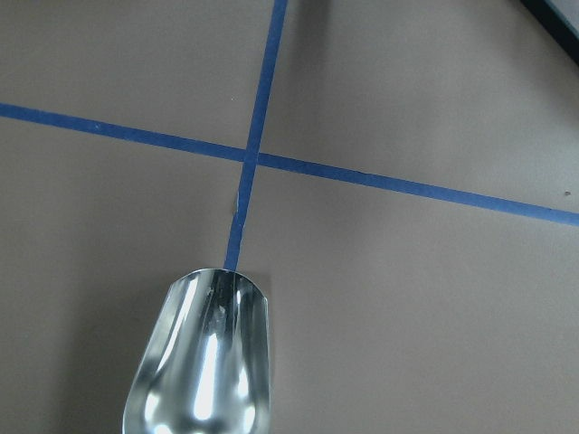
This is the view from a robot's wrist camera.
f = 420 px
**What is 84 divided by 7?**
84 divided by 7 is 12.

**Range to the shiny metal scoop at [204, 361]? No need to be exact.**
12 inches

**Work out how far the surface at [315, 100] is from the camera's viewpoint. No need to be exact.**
13 inches

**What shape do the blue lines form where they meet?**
A cross

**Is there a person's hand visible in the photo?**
No, there is no hand in view.

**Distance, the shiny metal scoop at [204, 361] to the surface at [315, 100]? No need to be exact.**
8 inches

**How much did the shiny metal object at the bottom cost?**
The photo doesn't show a price, so I can't tell what it cost.

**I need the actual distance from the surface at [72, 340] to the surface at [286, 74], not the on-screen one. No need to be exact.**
10 inches

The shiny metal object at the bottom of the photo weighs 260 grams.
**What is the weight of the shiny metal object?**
The shiny metal object weighs 260 grams.

